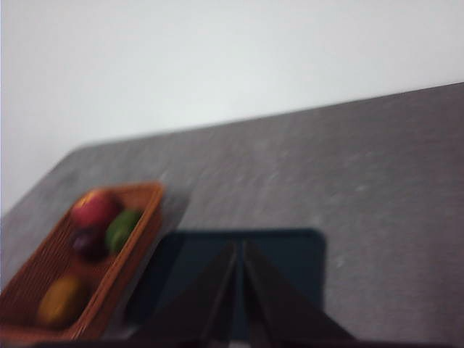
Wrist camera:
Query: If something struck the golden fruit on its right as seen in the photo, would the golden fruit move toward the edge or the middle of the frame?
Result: the edge
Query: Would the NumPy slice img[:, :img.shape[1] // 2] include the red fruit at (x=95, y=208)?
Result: yes
